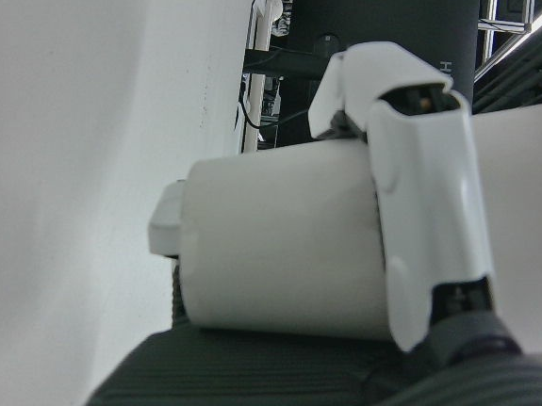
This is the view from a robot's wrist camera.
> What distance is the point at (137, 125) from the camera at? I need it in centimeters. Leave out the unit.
20.8
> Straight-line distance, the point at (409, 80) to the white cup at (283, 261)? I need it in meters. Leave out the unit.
0.045
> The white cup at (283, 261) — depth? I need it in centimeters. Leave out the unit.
9.1
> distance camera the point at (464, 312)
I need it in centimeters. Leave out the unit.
7.4
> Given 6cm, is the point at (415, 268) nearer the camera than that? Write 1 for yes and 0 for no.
0
